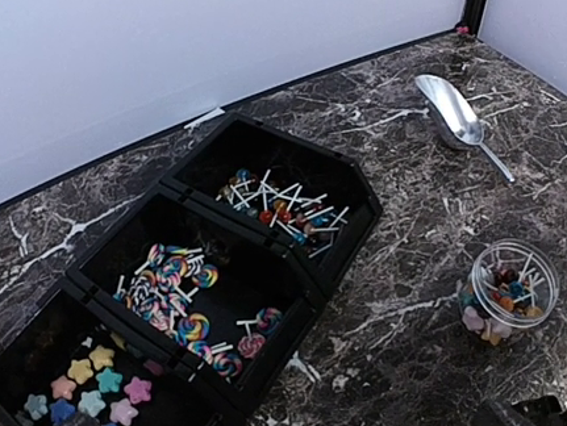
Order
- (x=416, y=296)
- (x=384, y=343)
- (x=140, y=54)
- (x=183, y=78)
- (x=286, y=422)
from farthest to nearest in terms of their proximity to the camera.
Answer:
(x=183, y=78) → (x=140, y=54) → (x=416, y=296) → (x=384, y=343) → (x=286, y=422)

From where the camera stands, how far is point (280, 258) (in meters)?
0.353

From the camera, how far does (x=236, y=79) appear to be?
0.606 m

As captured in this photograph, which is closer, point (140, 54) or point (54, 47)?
point (54, 47)

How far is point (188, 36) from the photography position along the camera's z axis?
20.46 inches

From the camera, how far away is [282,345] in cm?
34.4

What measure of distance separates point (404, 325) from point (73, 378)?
0.298m

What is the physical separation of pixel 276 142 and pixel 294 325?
18.6cm

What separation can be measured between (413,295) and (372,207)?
0.094m

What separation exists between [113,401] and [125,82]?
365 millimetres

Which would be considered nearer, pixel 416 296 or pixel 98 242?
pixel 98 242

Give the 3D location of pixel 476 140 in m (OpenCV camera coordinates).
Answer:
(0.239, -0.089, 0.520)

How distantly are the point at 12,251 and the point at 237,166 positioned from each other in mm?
273

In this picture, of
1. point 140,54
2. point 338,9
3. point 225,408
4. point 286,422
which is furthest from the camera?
point 338,9

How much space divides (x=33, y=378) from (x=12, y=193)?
278 mm

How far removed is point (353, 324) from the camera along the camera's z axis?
39.6cm

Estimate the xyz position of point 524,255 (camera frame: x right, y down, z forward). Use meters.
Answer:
(0.222, 0.041, 0.377)

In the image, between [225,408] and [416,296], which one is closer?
[225,408]

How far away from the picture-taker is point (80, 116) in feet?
1.650

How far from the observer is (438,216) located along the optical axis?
47.8 cm

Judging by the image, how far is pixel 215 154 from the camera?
447 millimetres

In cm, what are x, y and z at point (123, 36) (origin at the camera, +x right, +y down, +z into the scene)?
(-18.4, -20.2, 46.9)

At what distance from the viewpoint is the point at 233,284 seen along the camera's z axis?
418 mm
